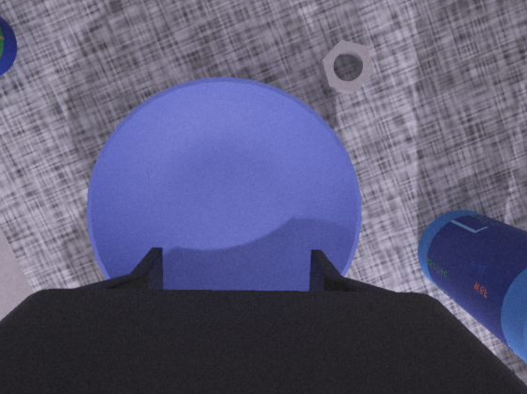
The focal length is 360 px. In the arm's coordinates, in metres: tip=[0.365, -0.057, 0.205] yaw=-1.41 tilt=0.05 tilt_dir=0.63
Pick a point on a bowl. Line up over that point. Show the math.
Bowl: at (224, 189)
Going straight down, the gripper lands at: (241, 203)
Error right in the picture: about -0.014 m
Error up in the picture: about 0.009 m
Picture right, in the arm's axes = (cos(yaw), sin(yaw)) = (cos(-1.41), sin(-1.41)) = (0.160, -0.987)
Picture up, in the arm's axes = (-sin(yaw), cos(yaw)) = (0.987, 0.160)
Move = error right * picture right + error up * picture up = -0.014 * (0.160, -0.987) + 0.009 * (0.987, 0.160) = (0.007, 0.015) m
Goal = tip + move = (0.365, -0.057) + (0.007, 0.015) = (0.372, -0.042) m
Distance to move = sqrt(0.007^2 + 0.015^2) = 0.017 m
Lined up before moving (within 0.02 m)? 0.017 < 0.02, so yes
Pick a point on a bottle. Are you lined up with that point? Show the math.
Bottle: at (492, 278)
Going straight down, the gripper lands at: (241, 203)
Error right in the picture: about 0.141 m
Error up in the picture: about -0.023 m
Picture right, in the arm's axes = (cos(yaw), sin(yaw)) = (cos(-1.41), sin(-1.41)) = (0.160, -0.987)
Picture up, in the arm's axes = (-sin(yaw), cos(yaw)) = (0.987, 0.160)
Move = error right * picture right + error up * picture up = 0.141 * (0.160, -0.987) + (-0.023) * (0.987, 0.160) = (0.000, -0.143) m
Goal = tip + move = (0.365, -0.057) + (0.000, -0.143) = (0.365, -0.200) m
Distance to move = sqrt(0.000^2 + (-0.143)^2) = 0.143 m
Lined up (within 0.02 m)? 0.143 >= 0.02, so no
